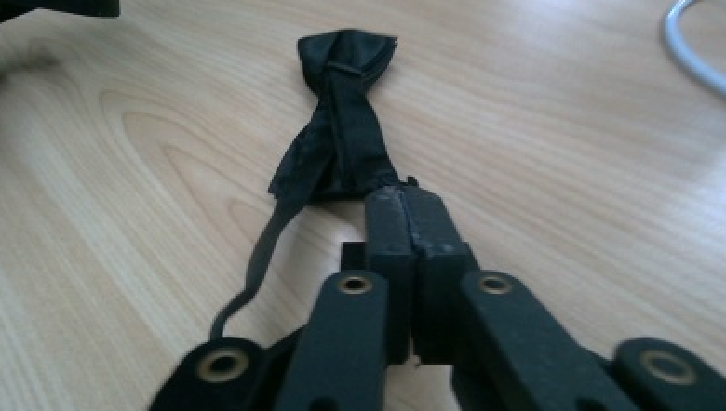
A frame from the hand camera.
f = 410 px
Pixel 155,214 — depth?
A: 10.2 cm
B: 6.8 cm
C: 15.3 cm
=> C
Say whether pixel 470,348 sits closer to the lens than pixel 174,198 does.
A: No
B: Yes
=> B
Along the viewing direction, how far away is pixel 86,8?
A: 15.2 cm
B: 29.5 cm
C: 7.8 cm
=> A
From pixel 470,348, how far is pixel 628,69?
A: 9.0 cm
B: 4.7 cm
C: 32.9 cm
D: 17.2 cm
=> D
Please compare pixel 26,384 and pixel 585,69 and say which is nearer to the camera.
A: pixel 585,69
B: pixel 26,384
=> B
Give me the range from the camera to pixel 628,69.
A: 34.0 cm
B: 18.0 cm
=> B
